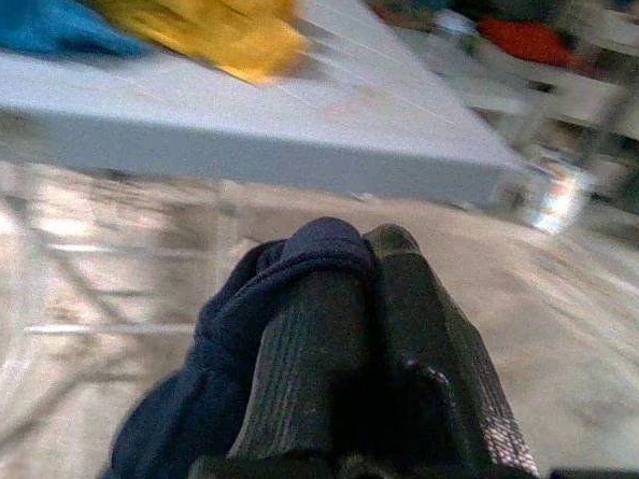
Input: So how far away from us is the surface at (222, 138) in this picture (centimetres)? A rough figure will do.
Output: roughly 28 centimetres
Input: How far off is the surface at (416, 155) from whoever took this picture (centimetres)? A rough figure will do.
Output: roughly 33 centimetres
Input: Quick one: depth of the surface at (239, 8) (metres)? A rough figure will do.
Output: roughly 0.37 metres
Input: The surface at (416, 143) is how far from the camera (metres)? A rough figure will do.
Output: roughly 0.34 metres
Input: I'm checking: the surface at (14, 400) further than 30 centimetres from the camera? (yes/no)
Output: yes
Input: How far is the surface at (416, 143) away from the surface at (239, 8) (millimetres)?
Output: roughly 195 millimetres
